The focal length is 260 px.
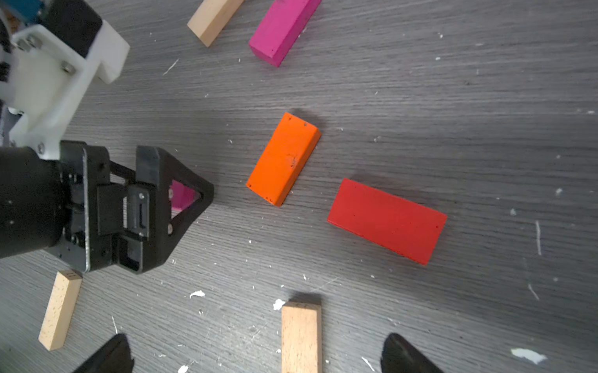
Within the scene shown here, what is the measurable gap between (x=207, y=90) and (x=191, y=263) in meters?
0.151

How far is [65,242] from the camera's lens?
0.425ft

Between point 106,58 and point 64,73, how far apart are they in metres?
0.024

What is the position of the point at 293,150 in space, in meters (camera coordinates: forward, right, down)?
(0.191, -0.006, -0.024)

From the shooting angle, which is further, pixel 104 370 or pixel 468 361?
pixel 468 361

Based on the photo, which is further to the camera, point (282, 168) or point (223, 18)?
point (223, 18)

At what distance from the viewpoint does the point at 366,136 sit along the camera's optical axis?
0.193 meters

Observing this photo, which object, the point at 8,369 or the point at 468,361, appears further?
the point at 8,369

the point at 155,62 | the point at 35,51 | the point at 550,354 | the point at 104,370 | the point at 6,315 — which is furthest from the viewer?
the point at 6,315

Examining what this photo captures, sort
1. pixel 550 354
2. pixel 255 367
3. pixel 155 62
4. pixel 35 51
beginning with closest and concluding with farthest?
pixel 35 51, pixel 550 354, pixel 255 367, pixel 155 62

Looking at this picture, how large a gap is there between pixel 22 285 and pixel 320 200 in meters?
0.402

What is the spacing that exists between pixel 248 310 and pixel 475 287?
0.482 ft

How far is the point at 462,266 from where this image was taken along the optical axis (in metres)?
0.165

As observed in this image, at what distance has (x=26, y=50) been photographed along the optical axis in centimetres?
11.9

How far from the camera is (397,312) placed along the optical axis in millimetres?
170

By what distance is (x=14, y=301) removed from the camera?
0.953 ft

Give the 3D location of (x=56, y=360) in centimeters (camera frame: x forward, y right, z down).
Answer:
(25.3, -27.3, 18.3)

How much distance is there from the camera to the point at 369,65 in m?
0.200

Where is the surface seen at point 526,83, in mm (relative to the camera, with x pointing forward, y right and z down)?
(172, 126, -54)

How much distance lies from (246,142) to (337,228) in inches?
3.97

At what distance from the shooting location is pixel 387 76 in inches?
7.69

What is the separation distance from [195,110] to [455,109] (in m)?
0.207

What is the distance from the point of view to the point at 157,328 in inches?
8.63
